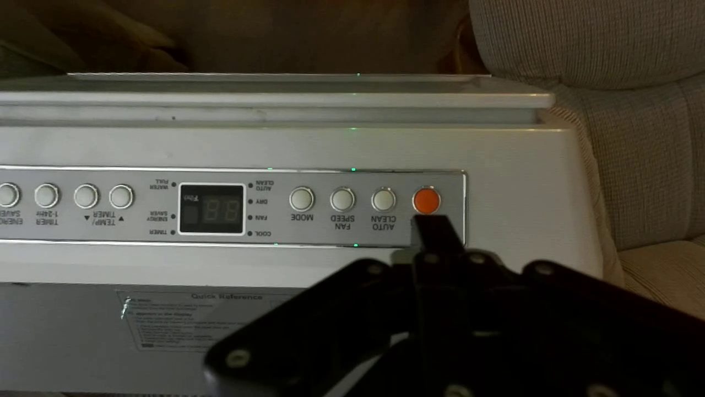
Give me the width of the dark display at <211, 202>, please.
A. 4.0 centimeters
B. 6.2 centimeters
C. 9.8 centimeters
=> A.
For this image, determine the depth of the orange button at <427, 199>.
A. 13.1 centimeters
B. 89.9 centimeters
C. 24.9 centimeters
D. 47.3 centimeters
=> C.
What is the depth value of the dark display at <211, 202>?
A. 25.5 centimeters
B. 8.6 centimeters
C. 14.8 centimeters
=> A.
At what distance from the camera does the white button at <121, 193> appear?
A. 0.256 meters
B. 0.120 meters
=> A.
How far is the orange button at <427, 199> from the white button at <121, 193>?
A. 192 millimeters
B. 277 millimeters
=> A.
